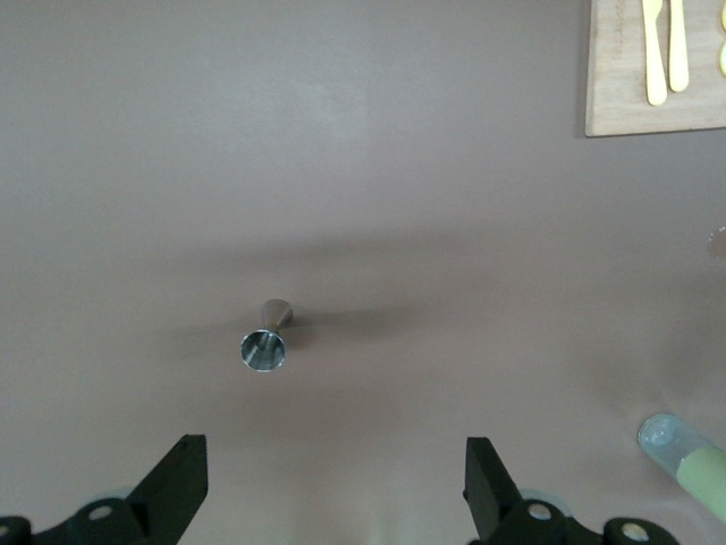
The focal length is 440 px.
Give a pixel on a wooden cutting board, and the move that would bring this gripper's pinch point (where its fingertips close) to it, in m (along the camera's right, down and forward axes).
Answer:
(635, 102), offset (0.331, -0.271, 0.356)

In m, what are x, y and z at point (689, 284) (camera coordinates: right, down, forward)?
(0.449, 0.010, 0.607)

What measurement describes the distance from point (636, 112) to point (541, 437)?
46.0 centimetres

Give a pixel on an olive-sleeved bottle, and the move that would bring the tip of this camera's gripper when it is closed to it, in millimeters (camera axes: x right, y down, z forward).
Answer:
(692, 460), offset (448, 184, 422)

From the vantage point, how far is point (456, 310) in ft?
1.934

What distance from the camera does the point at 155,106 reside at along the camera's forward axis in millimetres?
495

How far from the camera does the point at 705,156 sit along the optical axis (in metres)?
0.561

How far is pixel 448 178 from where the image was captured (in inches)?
21.40

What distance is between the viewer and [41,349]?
1.822ft

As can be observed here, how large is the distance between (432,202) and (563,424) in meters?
0.388

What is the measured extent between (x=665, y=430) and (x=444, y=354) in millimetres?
358

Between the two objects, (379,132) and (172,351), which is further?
(172,351)

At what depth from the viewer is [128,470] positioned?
610 millimetres

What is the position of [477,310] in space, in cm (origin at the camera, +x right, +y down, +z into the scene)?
(14.8, 4.4, 59.2)

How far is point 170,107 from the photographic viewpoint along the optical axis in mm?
497

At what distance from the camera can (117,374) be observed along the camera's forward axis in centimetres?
57.3

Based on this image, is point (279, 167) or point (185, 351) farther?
point (185, 351)

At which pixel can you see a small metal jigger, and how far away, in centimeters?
(267, 338), 47.3 centimeters

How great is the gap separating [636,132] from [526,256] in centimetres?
19.6
